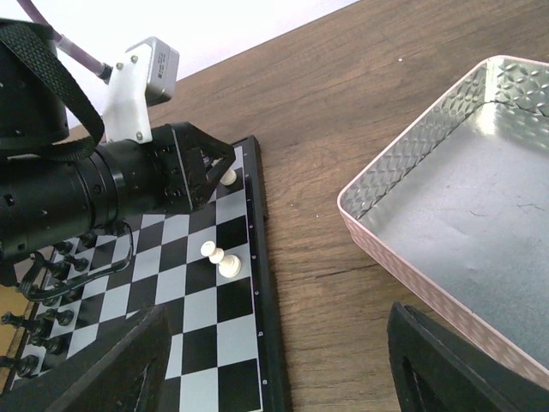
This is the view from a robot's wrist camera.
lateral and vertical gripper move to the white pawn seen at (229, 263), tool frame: 39 millimeters left, then 87 millimeters down
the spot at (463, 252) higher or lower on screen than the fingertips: higher
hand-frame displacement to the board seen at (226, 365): 36 millimeters left, then 133 millimeters down, then 96 millimeters forward
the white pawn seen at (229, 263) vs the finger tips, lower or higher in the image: higher
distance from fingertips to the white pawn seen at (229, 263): 183 millimeters
